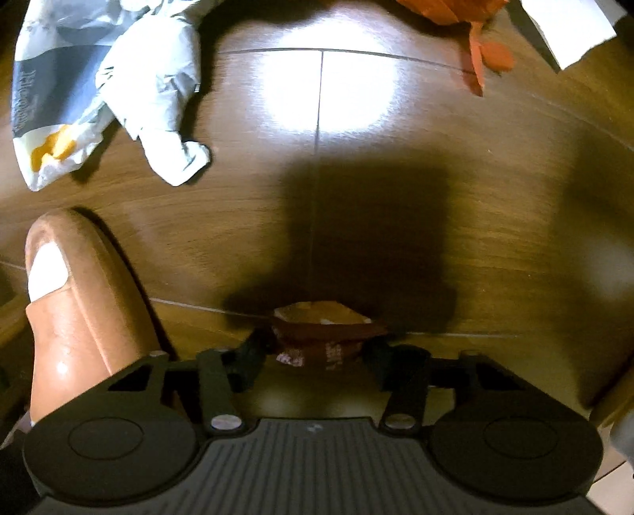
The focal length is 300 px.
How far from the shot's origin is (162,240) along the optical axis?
14.8 cm

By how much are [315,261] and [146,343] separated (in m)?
0.113

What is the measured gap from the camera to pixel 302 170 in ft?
0.415

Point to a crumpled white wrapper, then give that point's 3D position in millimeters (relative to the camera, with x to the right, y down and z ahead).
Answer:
(107,91), at (-92, -77, 92)

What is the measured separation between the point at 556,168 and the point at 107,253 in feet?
0.827

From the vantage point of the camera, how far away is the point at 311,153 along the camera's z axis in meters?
0.123

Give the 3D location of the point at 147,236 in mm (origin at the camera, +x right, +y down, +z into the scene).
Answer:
(-93, -16, 148)

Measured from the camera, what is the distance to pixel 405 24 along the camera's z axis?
0.301ft

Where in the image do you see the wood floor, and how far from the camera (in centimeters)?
(396, 198), 12.8 centimeters

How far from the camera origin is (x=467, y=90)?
0.101m

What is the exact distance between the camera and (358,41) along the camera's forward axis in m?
0.098

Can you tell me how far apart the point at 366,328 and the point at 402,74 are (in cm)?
11.2

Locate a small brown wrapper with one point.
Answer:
[325,331]

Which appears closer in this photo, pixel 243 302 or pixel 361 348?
pixel 361 348

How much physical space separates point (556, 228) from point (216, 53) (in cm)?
19.3

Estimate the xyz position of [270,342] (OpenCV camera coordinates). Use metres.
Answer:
(-0.020, 0.036, 0.133)

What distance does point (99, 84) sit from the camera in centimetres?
9.0

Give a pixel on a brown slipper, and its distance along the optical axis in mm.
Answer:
[79,301], 126 mm

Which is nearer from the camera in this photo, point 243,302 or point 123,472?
point 123,472

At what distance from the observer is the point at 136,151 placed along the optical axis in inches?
5.00

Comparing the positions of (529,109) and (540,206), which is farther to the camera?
(540,206)
